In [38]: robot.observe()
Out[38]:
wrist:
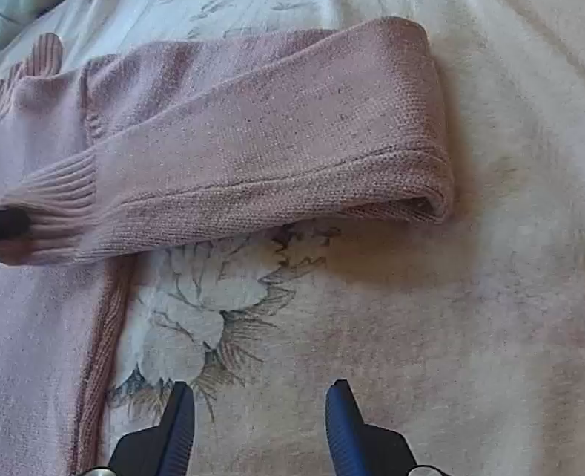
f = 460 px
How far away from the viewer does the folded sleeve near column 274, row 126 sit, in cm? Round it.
It's 23 centimeters away.
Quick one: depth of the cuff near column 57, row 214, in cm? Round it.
I'd say 25 centimeters.
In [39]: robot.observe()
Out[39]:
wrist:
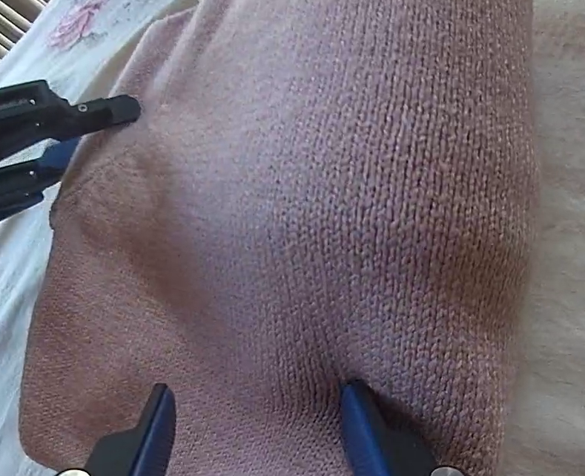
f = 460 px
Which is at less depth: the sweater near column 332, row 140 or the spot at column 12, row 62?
I'd say the sweater near column 332, row 140.
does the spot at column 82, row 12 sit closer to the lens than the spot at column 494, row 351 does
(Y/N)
N
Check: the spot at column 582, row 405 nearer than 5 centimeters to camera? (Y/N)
N
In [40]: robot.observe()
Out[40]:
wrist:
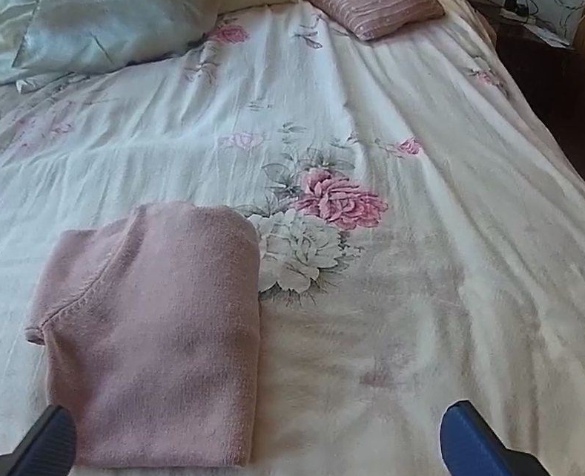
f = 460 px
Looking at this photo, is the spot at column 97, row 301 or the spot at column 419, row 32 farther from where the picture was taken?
Farther: the spot at column 419, row 32
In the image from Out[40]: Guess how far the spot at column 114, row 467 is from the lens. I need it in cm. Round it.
The depth is 38 centimeters.
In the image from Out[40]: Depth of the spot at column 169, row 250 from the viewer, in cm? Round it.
The spot at column 169, row 250 sits about 47 centimeters away.
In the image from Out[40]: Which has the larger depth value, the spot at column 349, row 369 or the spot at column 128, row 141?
the spot at column 128, row 141
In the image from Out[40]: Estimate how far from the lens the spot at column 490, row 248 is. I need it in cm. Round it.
Somewhere near 57 centimeters.
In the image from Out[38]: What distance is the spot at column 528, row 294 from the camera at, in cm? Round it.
The camera is 18 centimeters from the spot at column 528, row 294.
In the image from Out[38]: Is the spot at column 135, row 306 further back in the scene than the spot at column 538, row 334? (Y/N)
Y
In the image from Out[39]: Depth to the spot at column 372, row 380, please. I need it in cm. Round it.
Looks like 11 centimeters.
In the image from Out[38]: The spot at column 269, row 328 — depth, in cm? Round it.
Close to 20 centimeters.
